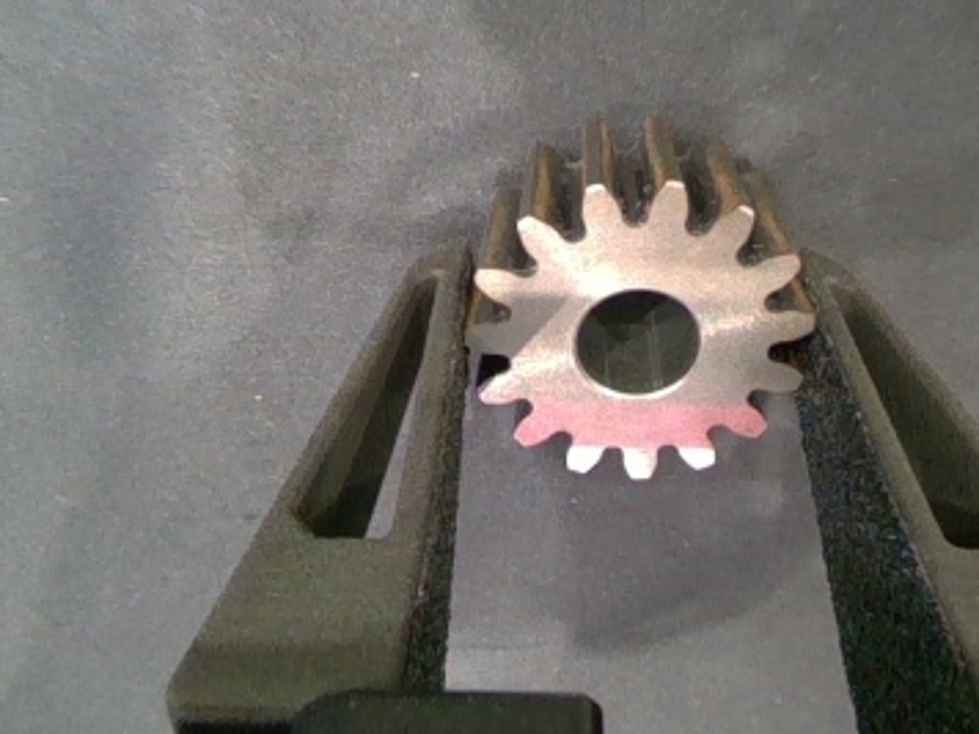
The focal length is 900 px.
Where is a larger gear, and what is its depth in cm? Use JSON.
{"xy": [639, 270], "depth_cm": 10.7}
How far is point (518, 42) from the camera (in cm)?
12.0
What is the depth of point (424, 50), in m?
0.120
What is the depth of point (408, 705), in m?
0.062
